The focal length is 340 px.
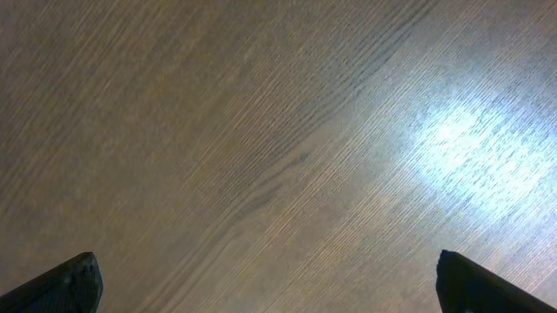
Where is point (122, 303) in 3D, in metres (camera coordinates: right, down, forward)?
(-0.150, 0.141, 0.316)

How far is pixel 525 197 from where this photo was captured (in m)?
0.34

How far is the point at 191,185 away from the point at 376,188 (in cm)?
17.0

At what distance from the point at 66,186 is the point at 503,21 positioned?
1.332 ft

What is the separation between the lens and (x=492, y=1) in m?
0.29

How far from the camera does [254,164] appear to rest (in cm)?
29.9

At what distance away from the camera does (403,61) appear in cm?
29.2

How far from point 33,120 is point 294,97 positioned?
220mm

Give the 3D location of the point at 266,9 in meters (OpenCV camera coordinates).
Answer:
(-0.010, -0.119, 0.269)

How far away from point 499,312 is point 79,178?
30.5 cm

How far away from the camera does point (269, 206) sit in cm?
31.0

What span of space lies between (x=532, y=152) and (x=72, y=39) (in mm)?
421

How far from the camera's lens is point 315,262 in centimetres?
33.0

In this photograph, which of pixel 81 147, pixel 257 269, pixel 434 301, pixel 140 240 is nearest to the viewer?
pixel 81 147

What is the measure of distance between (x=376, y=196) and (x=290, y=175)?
0.09m

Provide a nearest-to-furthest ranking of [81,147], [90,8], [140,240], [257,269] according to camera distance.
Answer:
[90,8] < [81,147] < [140,240] < [257,269]

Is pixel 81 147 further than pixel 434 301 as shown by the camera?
No

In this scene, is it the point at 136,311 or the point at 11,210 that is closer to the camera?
the point at 11,210

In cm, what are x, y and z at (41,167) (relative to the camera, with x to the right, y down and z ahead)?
(-20.4, 1.0, 27.7)

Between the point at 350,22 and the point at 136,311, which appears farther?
the point at 136,311

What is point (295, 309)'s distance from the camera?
340mm

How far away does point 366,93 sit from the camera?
295mm

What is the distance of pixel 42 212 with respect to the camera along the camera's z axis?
0.939 feet
